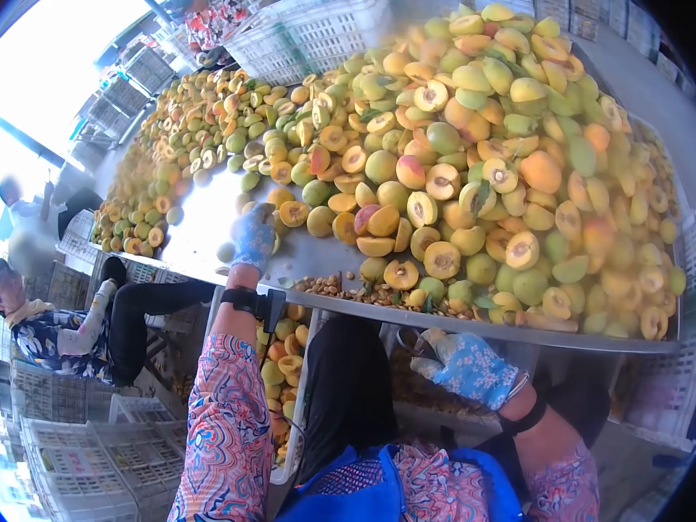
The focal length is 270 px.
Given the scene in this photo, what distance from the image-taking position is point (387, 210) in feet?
1.444

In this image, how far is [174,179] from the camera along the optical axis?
803 millimetres

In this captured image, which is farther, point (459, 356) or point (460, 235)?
point (460, 235)

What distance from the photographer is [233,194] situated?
27.28 inches

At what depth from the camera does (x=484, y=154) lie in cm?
36.8

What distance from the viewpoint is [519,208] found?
336mm

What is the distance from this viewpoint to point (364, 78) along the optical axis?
18.30 inches

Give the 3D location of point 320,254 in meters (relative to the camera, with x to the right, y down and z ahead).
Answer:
(-0.055, -0.013, 0.529)

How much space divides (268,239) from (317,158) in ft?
0.670

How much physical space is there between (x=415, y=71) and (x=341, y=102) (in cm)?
24.0

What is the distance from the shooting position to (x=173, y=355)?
3.543 ft

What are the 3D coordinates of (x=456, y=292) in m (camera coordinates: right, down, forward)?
(0.167, 0.047, 0.388)

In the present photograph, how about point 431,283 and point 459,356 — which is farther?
point 431,283

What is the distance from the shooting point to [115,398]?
73.3 cm

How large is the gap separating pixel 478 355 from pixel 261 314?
1.041ft

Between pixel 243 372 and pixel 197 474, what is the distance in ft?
0.527

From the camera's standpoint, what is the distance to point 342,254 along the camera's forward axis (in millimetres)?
511

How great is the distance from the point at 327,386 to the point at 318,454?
137 mm

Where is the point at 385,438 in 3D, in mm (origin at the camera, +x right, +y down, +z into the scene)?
(71, 311, 395)

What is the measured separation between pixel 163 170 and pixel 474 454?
1.168 meters
